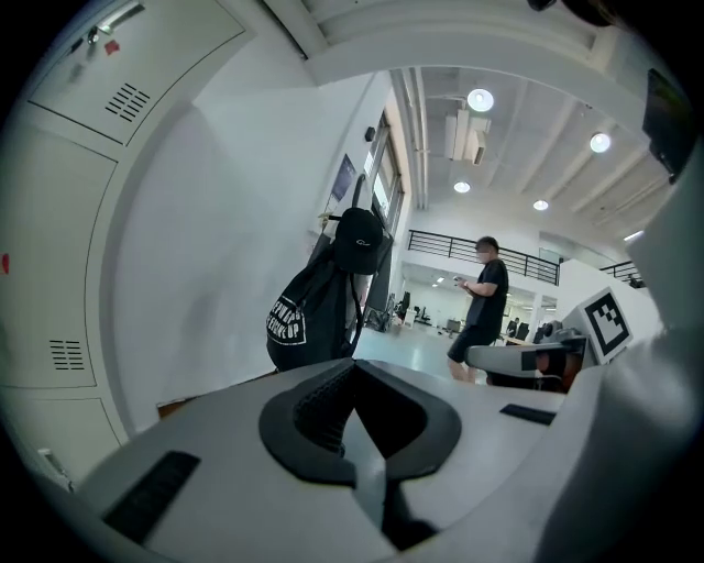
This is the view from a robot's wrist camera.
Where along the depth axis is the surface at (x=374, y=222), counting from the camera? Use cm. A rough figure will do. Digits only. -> 57
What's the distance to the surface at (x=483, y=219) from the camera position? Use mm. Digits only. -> 5119
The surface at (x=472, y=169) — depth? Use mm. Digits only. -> 4471
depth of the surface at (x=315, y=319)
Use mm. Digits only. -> 483
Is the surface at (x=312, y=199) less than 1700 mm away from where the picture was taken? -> Yes
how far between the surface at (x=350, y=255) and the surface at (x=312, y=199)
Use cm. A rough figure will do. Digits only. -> 88
